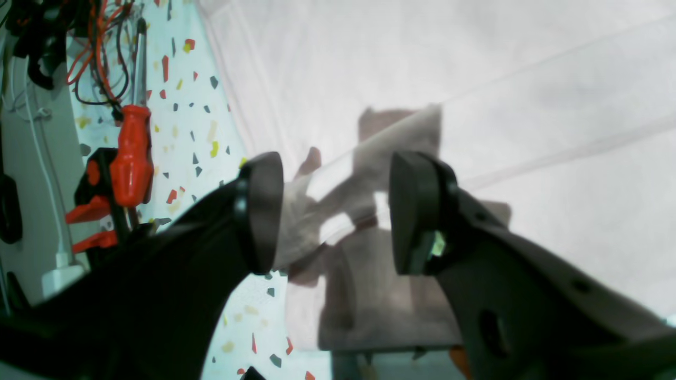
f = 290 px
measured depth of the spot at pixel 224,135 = 204 millimeters
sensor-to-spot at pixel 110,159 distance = 239 millimeters
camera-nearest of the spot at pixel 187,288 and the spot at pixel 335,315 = the spot at pixel 187,288
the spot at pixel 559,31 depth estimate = 105 millimeters
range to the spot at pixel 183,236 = 68 millimeters
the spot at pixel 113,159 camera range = 239 millimeters
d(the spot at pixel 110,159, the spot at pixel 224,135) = 117 millimeters
